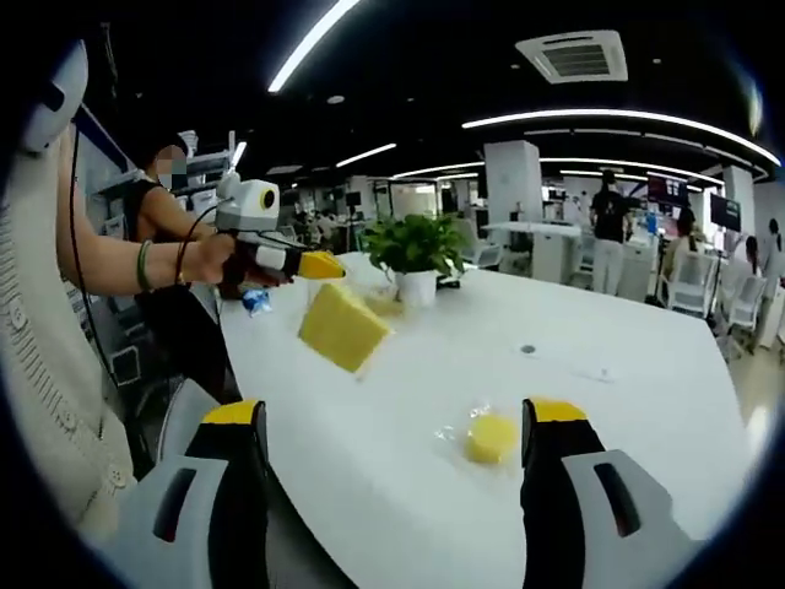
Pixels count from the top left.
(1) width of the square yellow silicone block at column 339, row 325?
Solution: 3.4 in.
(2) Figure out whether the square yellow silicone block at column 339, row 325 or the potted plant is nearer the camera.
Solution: The square yellow silicone block.
